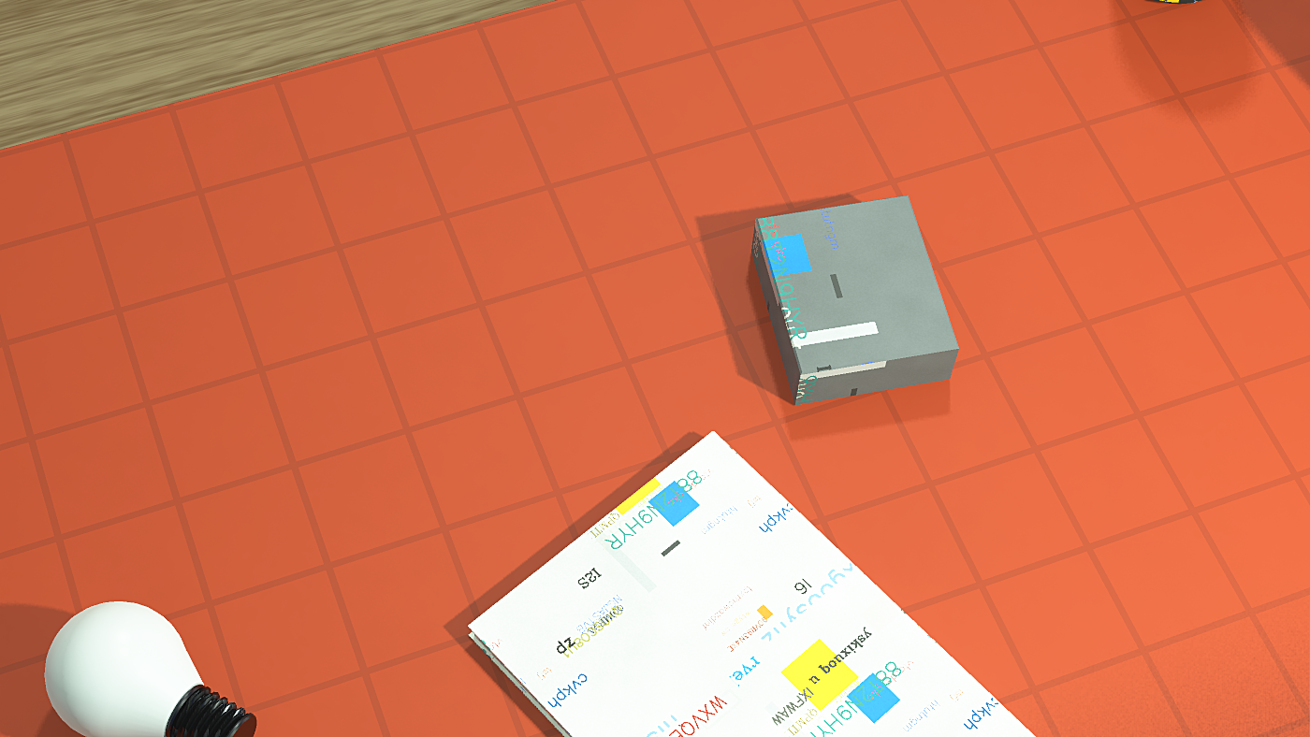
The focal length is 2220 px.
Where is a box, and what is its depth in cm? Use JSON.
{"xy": [852, 299], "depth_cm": 97.8}
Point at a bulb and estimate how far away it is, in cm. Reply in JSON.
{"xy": [134, 679], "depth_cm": 85.0}
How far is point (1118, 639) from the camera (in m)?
0.929
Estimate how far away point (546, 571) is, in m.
0.924
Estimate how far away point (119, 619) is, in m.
0.859
